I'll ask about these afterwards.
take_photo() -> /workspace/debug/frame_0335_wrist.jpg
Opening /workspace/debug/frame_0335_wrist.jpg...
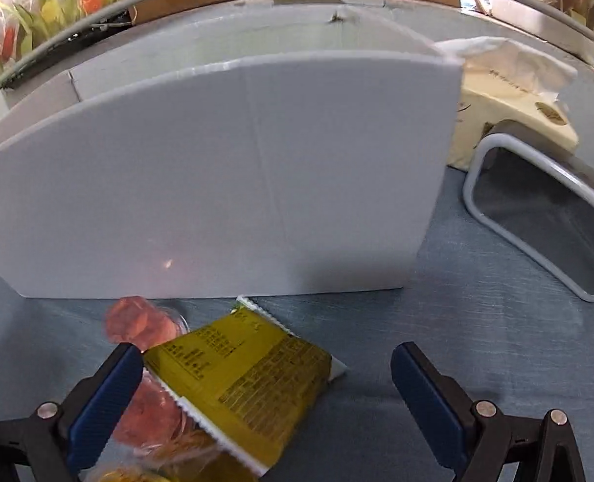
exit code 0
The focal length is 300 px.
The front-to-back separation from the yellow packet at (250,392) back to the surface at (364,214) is 2.2 cm.
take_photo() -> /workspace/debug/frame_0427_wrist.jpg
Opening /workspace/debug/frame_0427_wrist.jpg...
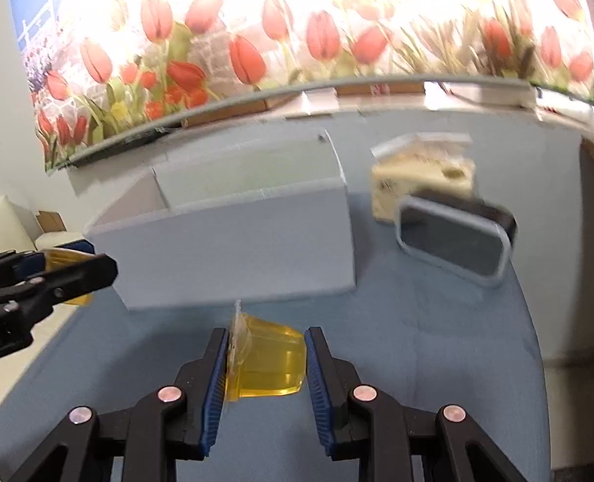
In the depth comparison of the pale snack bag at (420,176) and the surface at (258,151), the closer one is the pale snack bag at (420,176).
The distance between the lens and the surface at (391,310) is 27.5 cm.
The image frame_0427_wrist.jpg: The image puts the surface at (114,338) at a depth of 29.3 cm.
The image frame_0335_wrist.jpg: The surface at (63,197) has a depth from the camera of 9.7 cm.
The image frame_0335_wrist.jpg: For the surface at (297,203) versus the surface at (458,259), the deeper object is the surface at (458,259).
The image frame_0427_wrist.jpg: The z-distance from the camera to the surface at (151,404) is 6.3 cm.
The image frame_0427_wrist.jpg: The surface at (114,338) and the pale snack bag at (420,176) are 41.5 cm apart.
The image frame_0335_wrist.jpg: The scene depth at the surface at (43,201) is 9.6 cm.
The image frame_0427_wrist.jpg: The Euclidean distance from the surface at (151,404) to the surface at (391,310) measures 24.9 cm.
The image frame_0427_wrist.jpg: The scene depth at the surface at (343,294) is 30.6 cm.
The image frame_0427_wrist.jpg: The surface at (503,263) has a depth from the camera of 24.7 cm.
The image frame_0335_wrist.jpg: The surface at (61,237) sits 11.5 cm from the camera.
